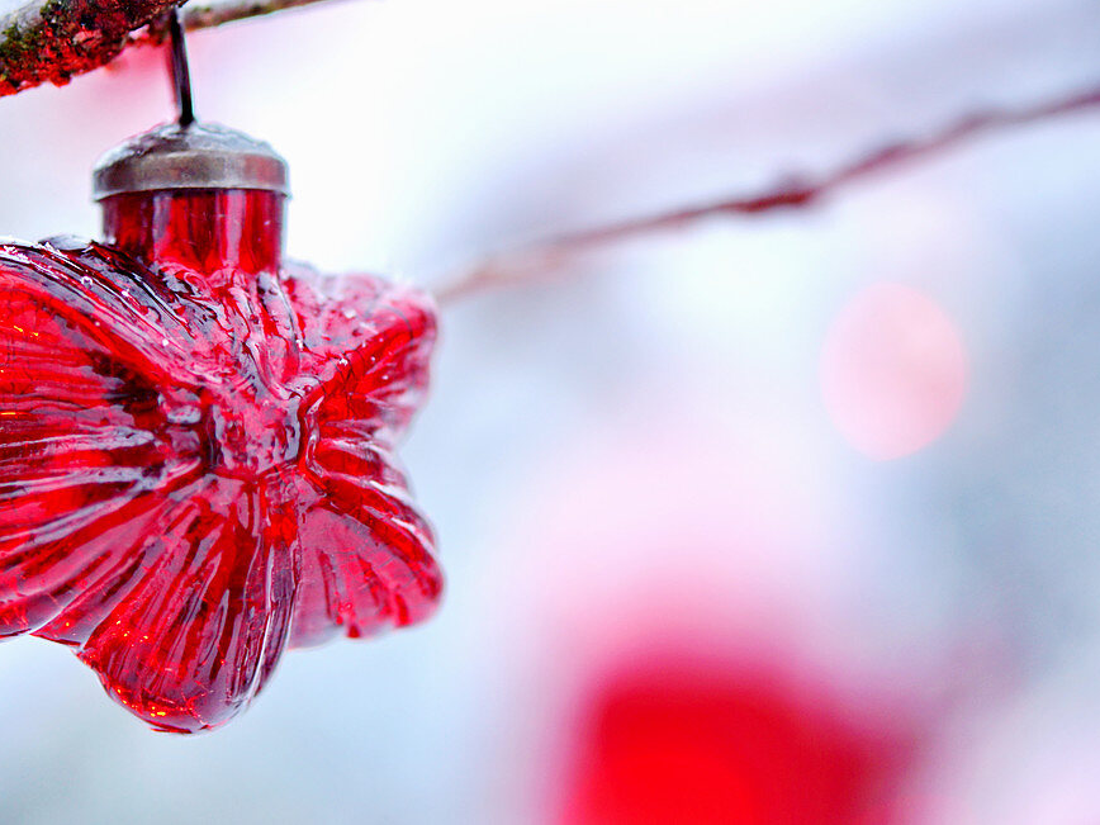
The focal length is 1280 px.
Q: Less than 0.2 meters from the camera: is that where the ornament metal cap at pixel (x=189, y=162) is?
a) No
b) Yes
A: b
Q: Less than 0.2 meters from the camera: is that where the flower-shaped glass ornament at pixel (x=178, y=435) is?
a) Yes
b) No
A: a
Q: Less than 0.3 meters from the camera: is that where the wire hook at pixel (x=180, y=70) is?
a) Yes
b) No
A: a
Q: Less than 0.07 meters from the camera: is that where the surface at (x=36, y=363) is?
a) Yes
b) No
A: b
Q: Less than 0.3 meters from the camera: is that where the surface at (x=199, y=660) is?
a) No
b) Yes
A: b
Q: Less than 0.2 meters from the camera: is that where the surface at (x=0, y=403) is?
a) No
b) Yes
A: b
